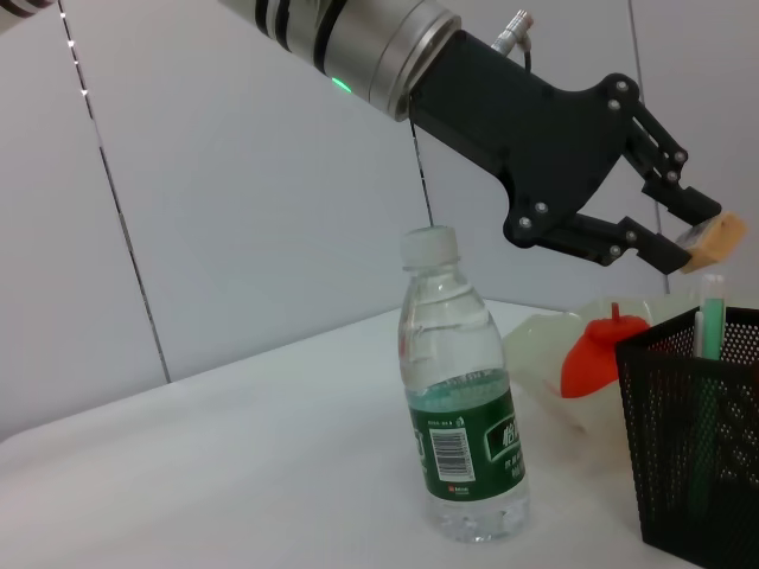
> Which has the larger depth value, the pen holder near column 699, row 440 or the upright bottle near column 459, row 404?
upright bottle
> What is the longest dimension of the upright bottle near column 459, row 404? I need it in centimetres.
17.8
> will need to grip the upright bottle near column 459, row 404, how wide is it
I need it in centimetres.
5.8
